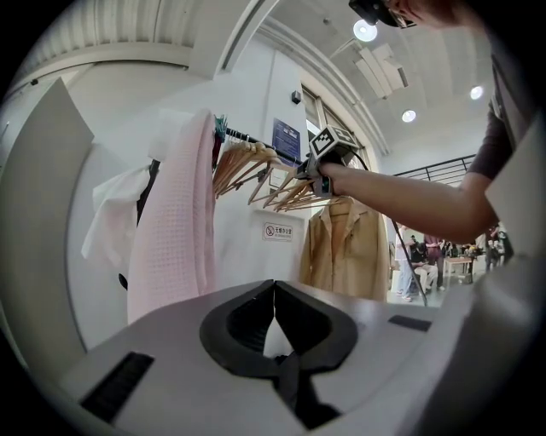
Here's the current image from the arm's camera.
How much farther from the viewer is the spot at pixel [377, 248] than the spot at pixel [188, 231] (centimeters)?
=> 42.1 centimetres
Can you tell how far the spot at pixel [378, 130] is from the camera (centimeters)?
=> 306.7 centimetres
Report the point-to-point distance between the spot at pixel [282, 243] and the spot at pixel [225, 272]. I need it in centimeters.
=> 42.7 centimetres
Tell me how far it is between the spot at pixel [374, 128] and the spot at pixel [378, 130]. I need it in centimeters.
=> 17.6 centimetres
